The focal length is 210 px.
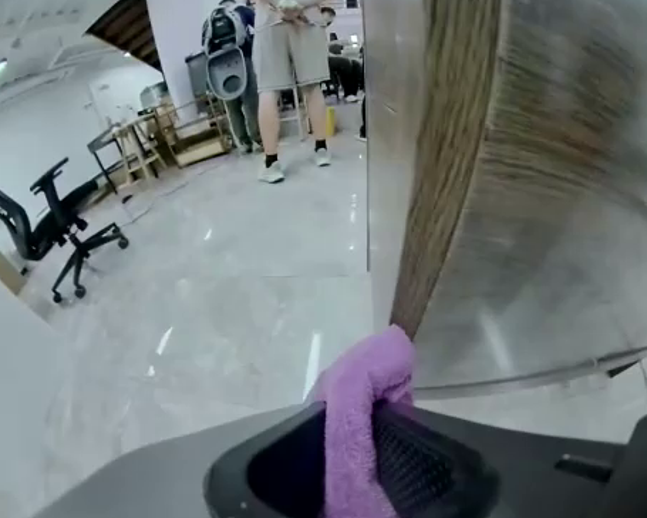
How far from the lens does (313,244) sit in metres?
0.837

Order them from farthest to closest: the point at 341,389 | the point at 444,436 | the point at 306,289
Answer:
the point at 306,289
the point at 341,389
the point at 444,436

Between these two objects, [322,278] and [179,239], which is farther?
[179,239]

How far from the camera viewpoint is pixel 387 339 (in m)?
0.101

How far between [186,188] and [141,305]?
1276 mm

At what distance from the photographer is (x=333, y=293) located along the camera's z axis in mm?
644

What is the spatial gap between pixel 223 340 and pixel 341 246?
0.511 meters

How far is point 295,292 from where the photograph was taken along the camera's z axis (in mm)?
669

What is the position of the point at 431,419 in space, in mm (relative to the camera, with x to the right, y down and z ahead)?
(41, 60, 61)

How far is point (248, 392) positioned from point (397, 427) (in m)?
0.511

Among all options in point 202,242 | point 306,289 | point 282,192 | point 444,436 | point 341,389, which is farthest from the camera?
point 282,192

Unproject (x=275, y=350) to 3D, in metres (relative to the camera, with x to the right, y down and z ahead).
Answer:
(-0.131, 0.238, 0.527)

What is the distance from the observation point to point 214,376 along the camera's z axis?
48.9 cm

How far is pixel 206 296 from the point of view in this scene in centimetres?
70.9

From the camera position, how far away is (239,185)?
1.432 meters

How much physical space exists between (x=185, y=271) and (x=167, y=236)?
44.0 cm

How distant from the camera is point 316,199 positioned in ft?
3.628

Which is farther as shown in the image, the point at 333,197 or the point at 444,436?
the point at 333,197

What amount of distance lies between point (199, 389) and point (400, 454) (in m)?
0.602

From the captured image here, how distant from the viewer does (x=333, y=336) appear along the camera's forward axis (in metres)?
0.537

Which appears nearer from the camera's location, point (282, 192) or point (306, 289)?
point (306, 289)

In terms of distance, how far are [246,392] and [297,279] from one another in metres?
0.376

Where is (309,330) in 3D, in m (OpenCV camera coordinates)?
(-0.041, 0.194, 0.559)
